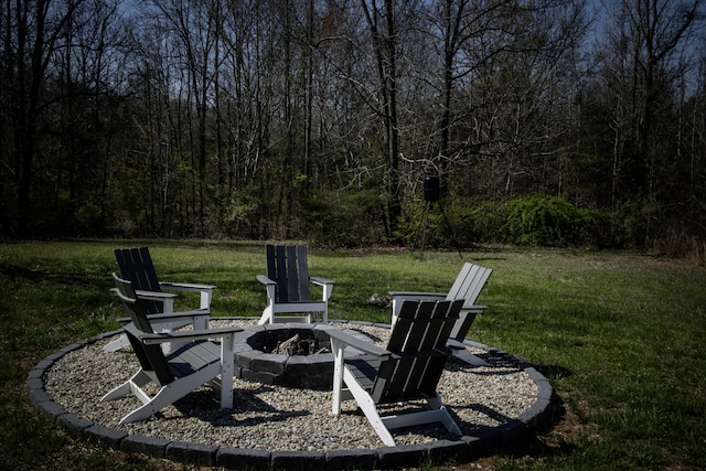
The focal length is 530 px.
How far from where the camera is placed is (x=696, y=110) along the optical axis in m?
26.8

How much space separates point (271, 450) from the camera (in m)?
3.24

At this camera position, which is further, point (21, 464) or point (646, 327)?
point (646, 327)

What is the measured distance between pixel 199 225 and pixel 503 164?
1268cm

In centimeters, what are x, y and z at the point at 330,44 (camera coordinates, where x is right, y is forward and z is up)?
(-92, 2178, 778)

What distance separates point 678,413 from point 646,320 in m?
3.96

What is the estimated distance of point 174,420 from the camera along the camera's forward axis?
12.4 feet

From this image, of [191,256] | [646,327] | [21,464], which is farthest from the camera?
[191,256]

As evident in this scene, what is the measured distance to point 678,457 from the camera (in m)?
3.55

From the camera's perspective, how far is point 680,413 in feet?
14.1

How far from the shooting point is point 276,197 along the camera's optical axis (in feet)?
70.1

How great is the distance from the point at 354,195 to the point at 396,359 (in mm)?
14069

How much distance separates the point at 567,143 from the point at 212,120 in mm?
16486

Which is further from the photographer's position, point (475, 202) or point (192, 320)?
point (475, 202)

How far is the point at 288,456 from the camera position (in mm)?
3135

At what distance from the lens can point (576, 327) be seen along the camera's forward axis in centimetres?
737

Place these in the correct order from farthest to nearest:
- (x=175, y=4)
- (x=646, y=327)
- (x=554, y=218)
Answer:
1. (x=175, y=4)
2. (x=554, y=218)
3. (x=646, y=327)

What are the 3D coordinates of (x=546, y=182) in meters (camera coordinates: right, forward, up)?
(8.88, 24.52, 2.43)

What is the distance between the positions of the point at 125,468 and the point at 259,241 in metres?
17.2

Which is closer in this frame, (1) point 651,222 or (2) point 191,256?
(2) point 191,256

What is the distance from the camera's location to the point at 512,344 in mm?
6391

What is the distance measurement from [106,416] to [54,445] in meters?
0.48

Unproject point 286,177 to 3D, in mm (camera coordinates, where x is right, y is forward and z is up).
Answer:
(-2746, 21984, 2406)
